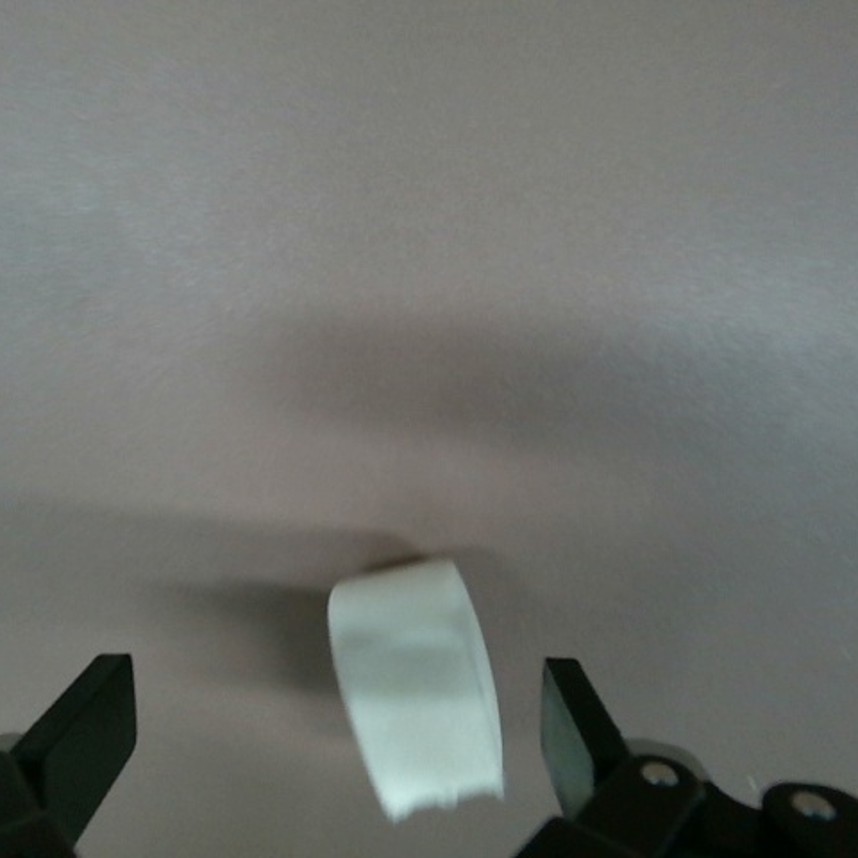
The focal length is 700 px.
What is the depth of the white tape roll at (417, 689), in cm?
17.7
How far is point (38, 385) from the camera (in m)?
0.185
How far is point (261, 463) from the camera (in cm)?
19.1
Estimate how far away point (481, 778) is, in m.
0.175
